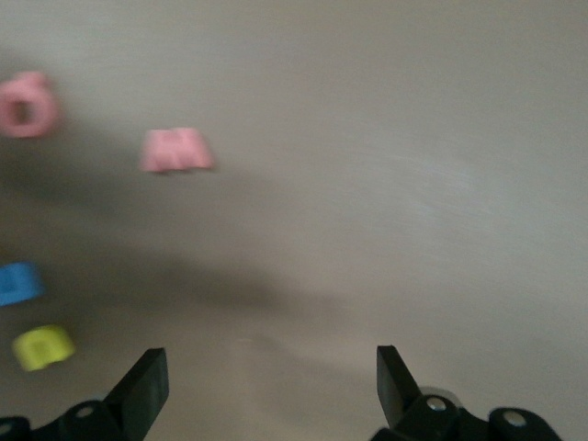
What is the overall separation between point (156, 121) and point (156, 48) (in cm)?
4.3

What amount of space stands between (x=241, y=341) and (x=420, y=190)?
0.15 metres

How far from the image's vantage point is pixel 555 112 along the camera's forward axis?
214 mm

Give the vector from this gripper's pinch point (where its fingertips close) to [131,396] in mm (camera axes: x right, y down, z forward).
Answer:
(-43, -2, -48)

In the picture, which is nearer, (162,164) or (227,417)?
(162,164)

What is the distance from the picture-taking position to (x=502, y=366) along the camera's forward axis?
0.757ft

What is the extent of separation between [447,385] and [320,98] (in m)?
0.20

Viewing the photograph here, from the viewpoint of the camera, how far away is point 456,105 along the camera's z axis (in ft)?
0.70

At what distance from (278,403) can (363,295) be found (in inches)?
3.59

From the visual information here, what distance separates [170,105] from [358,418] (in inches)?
9.18

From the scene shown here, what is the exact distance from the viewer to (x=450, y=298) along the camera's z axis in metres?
0.23

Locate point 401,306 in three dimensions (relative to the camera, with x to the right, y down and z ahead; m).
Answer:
(0.067, 0.054, 0.226)

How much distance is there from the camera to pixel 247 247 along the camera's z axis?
22.2cm

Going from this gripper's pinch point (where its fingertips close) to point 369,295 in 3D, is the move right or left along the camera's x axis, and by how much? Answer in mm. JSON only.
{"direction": "right", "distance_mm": 58}

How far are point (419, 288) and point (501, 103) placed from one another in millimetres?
123

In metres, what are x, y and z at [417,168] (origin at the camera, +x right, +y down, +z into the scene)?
(0.074, -0.033, 0.217)

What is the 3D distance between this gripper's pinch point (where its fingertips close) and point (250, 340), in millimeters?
69

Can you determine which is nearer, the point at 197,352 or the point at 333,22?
the point at 333,22

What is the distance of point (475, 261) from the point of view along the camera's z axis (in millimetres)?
223

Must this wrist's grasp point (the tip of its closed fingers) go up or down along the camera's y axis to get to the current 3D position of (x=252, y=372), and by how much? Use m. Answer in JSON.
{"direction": "down", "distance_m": 0.038}

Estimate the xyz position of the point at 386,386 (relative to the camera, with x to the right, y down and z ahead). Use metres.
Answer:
(0.033, 0.061, 0.131)

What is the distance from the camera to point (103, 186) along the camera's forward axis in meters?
0.22

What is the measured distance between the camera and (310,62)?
21.0 centimetres

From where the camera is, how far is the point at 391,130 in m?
0.21
